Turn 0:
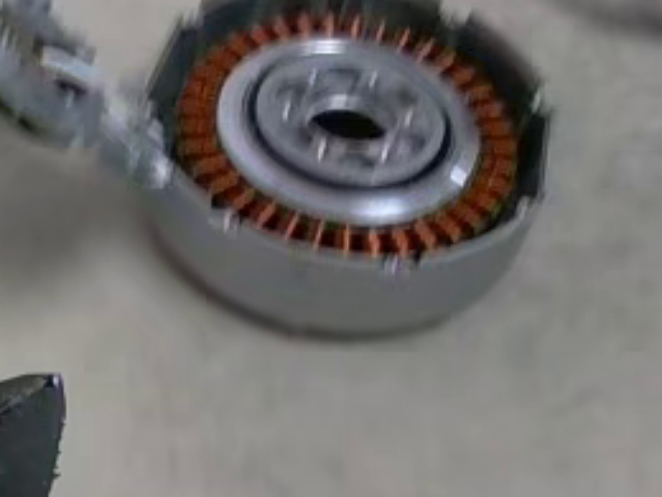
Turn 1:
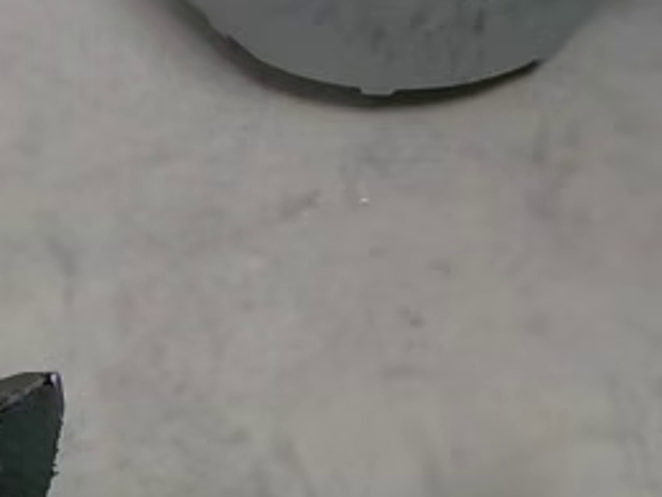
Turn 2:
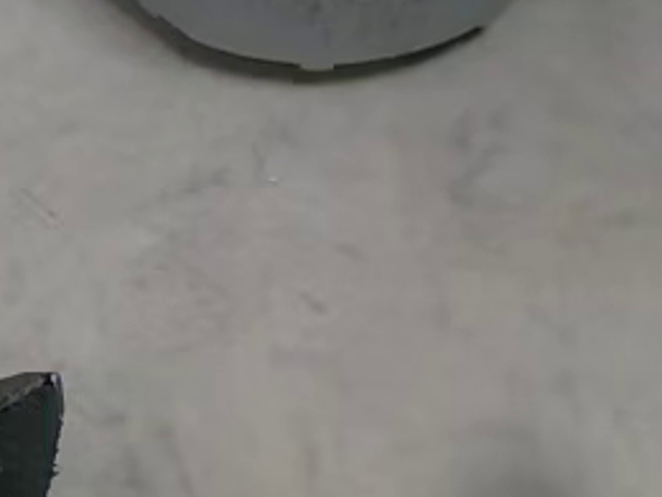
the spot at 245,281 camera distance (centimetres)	12.7
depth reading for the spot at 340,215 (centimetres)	13.3
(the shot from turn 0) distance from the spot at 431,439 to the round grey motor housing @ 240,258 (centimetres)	4.2
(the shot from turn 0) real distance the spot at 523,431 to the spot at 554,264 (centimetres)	3.8
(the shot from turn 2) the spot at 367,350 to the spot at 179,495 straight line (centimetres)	2.9
